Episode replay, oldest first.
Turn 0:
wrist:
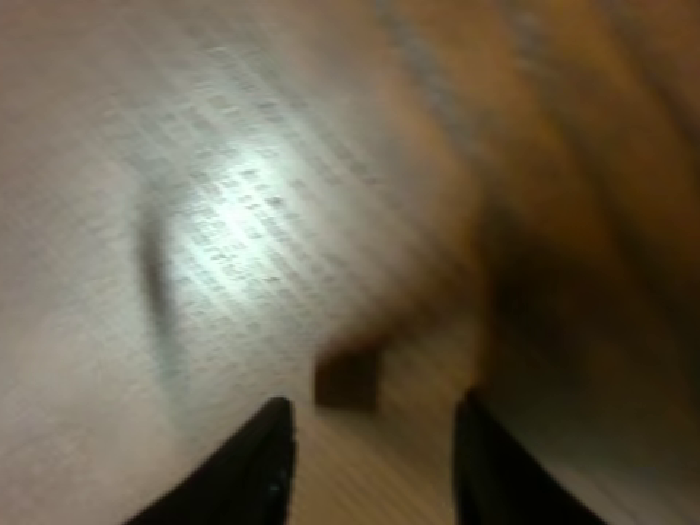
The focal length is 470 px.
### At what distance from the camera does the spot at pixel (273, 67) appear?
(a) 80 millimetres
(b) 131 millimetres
(a) 80 millimetres

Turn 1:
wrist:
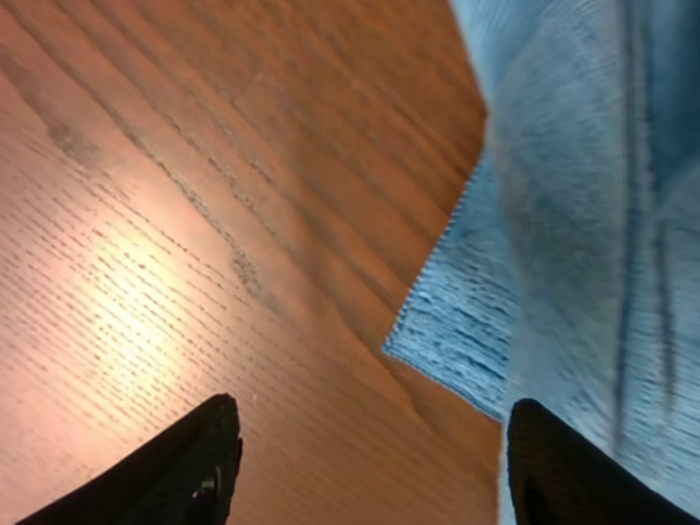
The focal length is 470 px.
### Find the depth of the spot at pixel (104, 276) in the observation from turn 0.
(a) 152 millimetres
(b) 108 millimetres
(b) 108 millimetres

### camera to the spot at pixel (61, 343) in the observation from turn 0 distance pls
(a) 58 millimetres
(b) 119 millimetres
(b) 119 millimetres

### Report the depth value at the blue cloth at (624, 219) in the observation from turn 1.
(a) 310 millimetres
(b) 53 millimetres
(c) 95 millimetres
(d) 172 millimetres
(d) 172 millimetres

